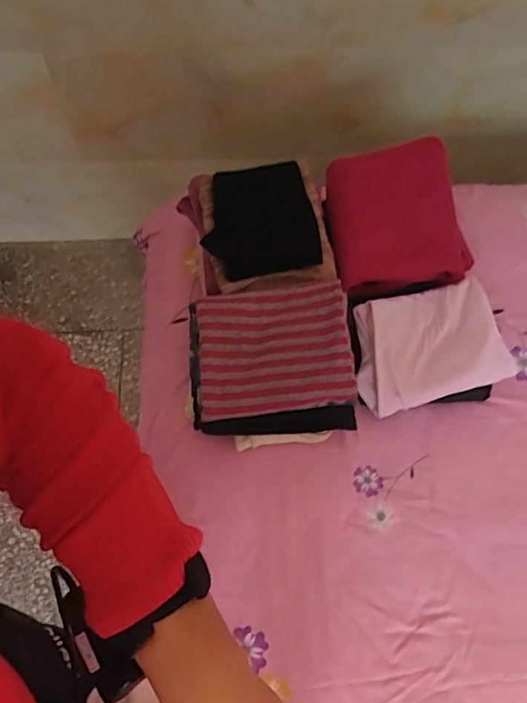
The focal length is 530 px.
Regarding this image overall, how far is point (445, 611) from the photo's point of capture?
70.0 cm

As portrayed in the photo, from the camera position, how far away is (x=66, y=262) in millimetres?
1481

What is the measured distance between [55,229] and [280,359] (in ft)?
3.255

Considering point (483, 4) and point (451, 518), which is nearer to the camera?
point (451, 518)

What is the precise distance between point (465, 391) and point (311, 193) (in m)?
0.382

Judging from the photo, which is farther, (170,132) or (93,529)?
(170,132)

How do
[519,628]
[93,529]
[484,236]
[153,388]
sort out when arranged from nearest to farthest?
1. [93,529]
2. [519,628]
3. [153,388]
4. [484,236]

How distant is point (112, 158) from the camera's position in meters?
1.258

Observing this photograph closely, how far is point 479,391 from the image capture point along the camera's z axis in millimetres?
800

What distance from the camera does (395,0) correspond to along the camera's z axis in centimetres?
97.9

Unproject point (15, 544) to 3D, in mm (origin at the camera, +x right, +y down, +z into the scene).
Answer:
(-561, 438, 1195)

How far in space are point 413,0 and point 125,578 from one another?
107.4 cm

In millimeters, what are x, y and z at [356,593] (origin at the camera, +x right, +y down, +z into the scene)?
(125, 326, 706)

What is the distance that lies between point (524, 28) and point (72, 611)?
48.69 inches

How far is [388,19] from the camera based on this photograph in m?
1.002

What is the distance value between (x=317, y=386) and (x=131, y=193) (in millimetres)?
885

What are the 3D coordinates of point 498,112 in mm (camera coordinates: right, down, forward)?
(531, -537, 1221)

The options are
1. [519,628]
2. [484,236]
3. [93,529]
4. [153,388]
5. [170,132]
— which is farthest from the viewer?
[170,132]

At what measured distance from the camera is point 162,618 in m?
0.289

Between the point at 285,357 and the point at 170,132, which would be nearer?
the point at 285,357

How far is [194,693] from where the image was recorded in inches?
11.11

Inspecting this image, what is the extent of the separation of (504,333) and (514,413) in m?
0.138

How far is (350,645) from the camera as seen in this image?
2.219 feet
